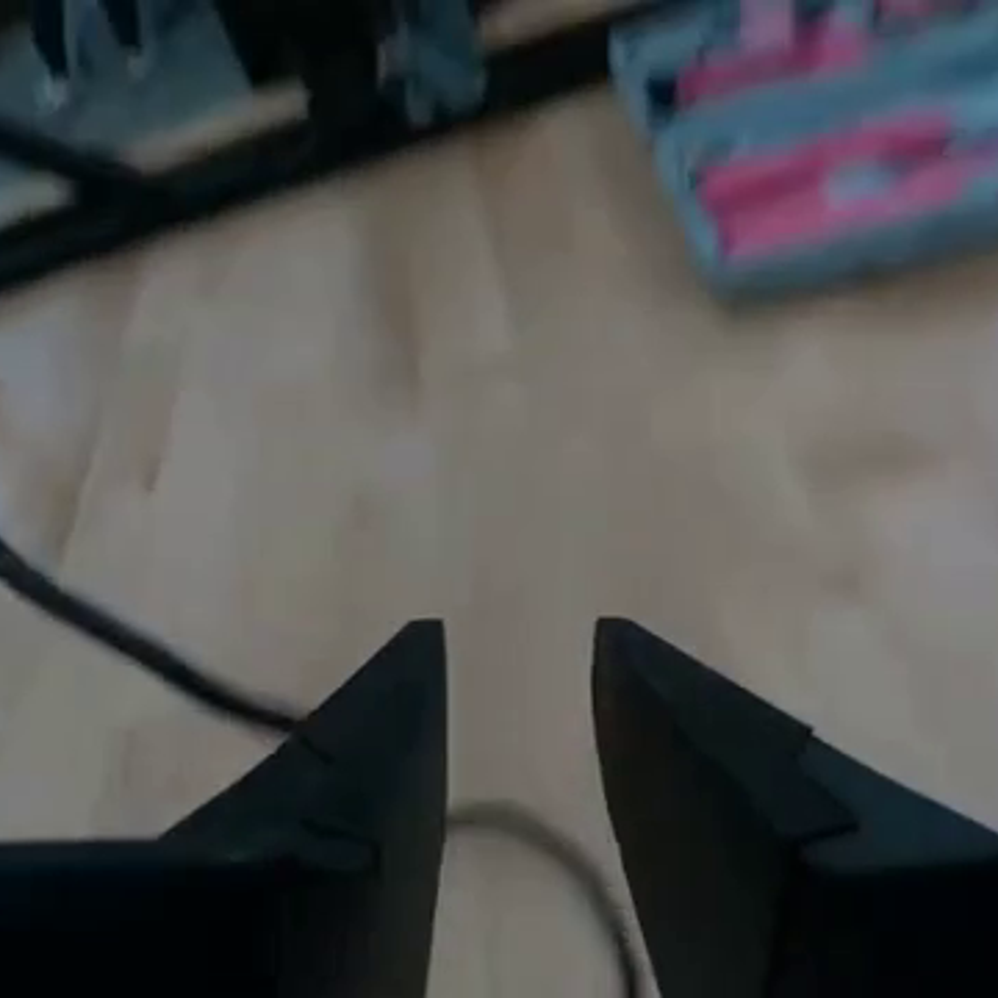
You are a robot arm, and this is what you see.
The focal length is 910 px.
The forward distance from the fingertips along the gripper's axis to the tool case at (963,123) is 317 millimeters.
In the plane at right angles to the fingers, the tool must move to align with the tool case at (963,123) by 212 millimeters right and 74 millimeters up.
